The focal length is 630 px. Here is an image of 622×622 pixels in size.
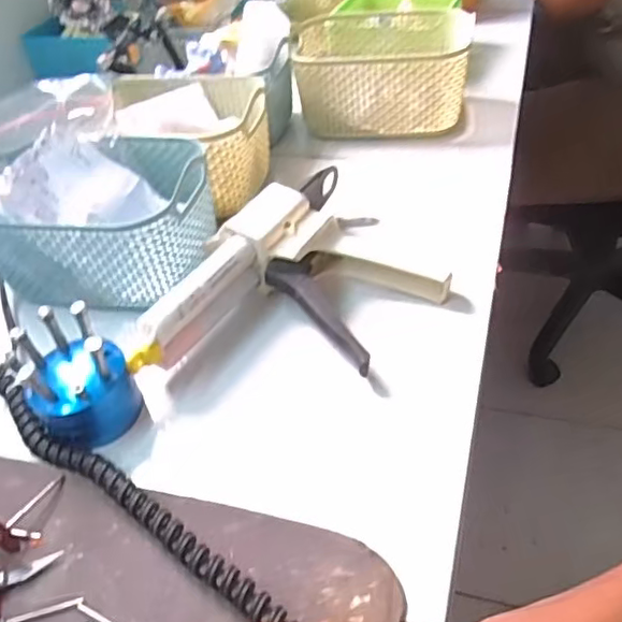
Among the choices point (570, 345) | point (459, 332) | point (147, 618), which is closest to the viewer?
point (147, 618)

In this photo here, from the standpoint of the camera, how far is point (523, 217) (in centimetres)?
143.6

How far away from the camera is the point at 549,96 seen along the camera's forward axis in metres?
1.136

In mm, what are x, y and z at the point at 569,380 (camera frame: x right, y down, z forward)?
(574, 155, 1391)

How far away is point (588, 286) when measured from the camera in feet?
4.605

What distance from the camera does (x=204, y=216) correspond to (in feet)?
1.545

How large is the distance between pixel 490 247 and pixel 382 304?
9.8 cm

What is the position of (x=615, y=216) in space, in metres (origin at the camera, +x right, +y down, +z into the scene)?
(0.670, -0.208, 1.382)

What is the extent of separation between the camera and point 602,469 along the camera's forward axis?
43.60 inches

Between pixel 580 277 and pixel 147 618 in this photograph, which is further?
pixel 580 277

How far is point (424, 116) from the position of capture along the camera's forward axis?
58.8cm

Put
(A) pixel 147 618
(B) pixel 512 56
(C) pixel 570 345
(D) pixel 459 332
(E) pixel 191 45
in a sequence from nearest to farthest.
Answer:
1. (A) pixel 147 618
2. (D) pixel 459 332
3. (E) pixel 191 45
4. (B) pixel 512 56
5. (C) pixel 570 345

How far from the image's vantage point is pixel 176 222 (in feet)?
1.398

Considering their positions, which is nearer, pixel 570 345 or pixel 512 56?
pixel 512 56

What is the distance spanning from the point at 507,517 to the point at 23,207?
38.19 inches

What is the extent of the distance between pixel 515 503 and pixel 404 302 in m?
0.814

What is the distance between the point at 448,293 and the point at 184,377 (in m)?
0.189

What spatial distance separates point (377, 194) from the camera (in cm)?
54.5

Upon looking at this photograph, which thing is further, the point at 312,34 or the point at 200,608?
the point at 312,34

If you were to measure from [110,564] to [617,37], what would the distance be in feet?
3.589

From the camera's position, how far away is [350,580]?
0.303 metres

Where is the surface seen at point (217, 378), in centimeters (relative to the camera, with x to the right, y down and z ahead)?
(-6.1, 4.4, 41.3)

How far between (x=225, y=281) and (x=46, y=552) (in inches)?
7.29
